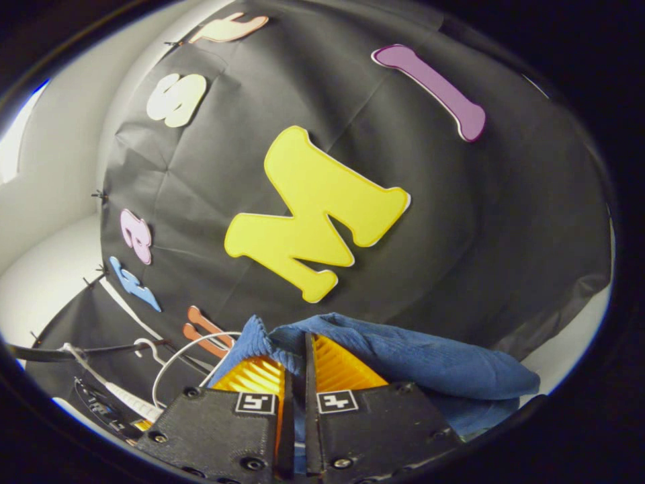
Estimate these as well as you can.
Given 60 millimeters, is the spot at (371,363) nearer the camera than that? Return a boolean. False
how far away is the spot at (427,229) from the camera in this shot
I need it in mm. Tell me briefly. Maybe 385 millimeters.
Estimate how far from the lens the spot at (203,105) is. I need it in mm. Tell me briefly. About 363 millimeters.
Find the depth of the spot at (202,322). I need it in mm. Tell me briefly. Roughly 596 millimeters from the viewpoint.
Is the spot at (328,183) or the spot at (184,374) the nearer one? Tell me briefly. The spot at (328,183) is closest.
Distance of the spot at (450,266) relative to the spot at (371,363)? I need it in mm. Tell me briefly. My estimate is 374 millimeters.
